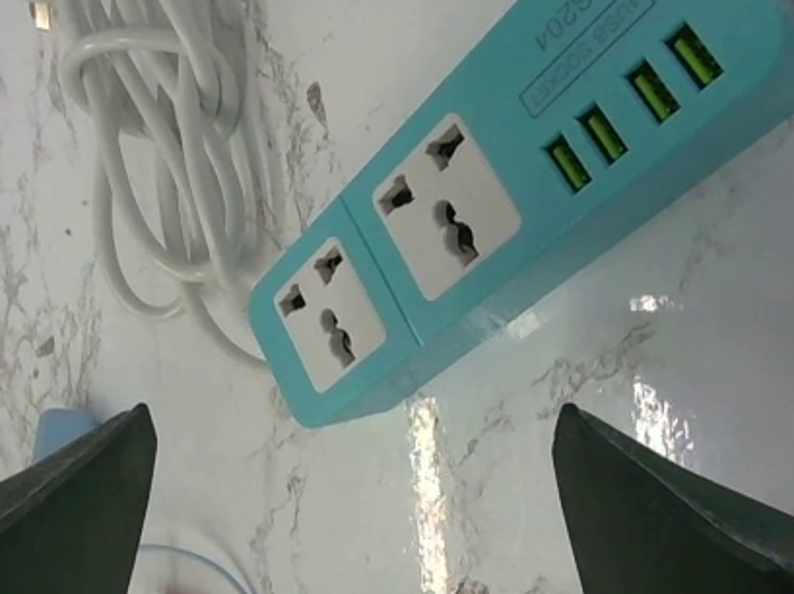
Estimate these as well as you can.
Q1. If someone accidentally deleted half the image and the teal power strip survived, which half went, left or right?
A1. left

Q2. If the teal power strip were shoved to the left across the picture, would it head toward the middle or the edge?
A2. the middle

